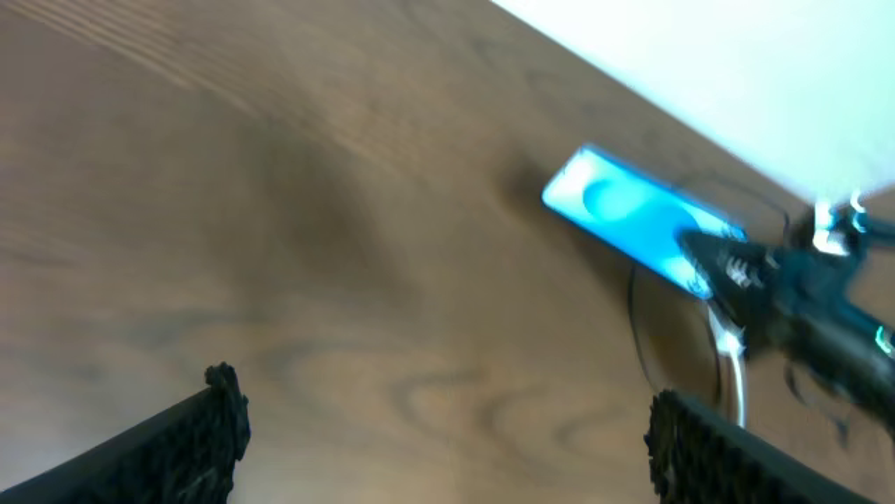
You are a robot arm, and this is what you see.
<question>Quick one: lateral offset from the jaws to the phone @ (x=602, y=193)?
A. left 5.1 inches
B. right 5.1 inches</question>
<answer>B.</answer>
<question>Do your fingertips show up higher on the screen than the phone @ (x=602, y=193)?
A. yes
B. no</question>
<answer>B.</answer>
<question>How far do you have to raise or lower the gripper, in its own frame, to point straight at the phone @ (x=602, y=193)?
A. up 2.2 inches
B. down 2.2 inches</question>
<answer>B.</answer>
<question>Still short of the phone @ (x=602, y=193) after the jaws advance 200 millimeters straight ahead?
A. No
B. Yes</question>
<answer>B.</answer>
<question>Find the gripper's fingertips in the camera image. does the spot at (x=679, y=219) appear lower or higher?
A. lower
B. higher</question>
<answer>B.</answer>
